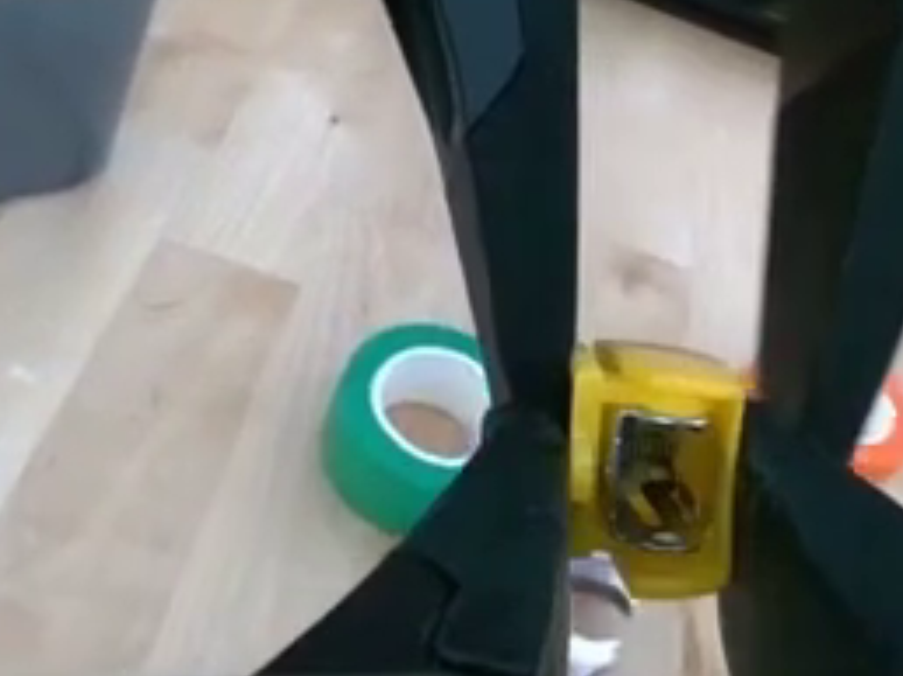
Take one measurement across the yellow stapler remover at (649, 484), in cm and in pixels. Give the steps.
Actual size ≈ 2.2 cm
Opposite edges: (637, 596), (664, 349)
Size in the image = √((664 - 637)² + (596 - 349)²) = 248 px
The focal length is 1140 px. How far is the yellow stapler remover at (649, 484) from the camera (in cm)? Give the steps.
Depth = focal length × actual size / size in the image = 1140 × 2.2 / 248 = 10.1 cm
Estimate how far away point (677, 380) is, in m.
0.103
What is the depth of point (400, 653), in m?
0.061
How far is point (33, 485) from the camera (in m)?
0.294
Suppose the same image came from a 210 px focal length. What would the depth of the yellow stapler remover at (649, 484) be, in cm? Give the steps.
Depth = focal length × actual size / size in the image = 210 × 2.2 / 248 = 1.9 cm
